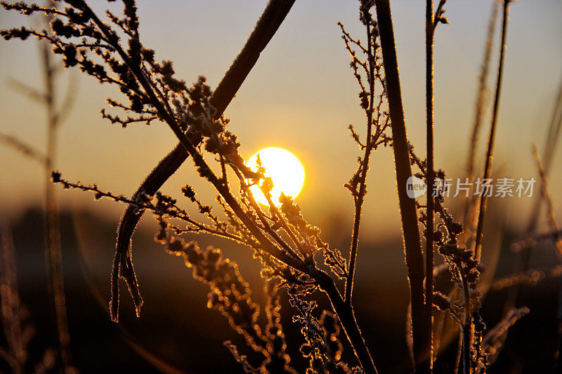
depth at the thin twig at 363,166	31 centimeters
